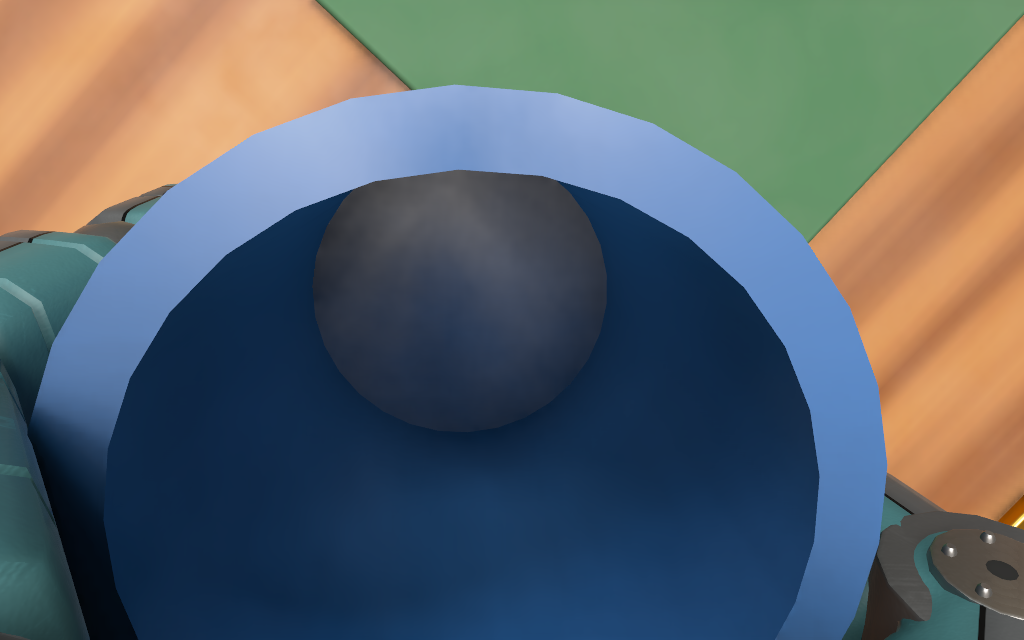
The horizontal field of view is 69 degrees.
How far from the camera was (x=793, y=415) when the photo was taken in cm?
8.9

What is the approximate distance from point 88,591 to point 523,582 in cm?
7.8

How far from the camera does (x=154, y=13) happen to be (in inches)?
9.36

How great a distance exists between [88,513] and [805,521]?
0.267 feet

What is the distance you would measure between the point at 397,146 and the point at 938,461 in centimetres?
28.3

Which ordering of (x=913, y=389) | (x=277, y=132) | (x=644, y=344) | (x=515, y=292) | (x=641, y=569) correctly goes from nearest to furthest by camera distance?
(x=277, y=132)
(x=641, y=569)
(x=644, y=344)
(x=515, y=292)
(x=913, y=389)

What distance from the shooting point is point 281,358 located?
16.2cm

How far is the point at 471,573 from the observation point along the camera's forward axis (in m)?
0.145

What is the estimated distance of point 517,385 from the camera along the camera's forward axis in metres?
0.210

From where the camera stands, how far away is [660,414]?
5.82 inches

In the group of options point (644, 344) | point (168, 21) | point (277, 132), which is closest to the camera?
point (277, 132)

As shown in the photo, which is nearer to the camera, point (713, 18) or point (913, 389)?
point (713, 18)

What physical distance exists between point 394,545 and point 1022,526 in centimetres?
25.7

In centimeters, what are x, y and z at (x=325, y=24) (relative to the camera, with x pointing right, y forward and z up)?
(-6.1, 24.2, 9.6)

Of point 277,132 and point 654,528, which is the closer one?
point 277,132

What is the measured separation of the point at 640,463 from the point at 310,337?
0.091 metres

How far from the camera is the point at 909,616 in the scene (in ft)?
0.332

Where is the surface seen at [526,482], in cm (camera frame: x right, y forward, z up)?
(0.3, 17.6, -3.8)

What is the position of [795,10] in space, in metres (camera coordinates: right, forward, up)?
(0.095, 0.249, 0.103)

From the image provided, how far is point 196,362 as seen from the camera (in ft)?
0.342

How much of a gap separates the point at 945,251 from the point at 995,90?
58 mm

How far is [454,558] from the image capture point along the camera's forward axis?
0.491 ft
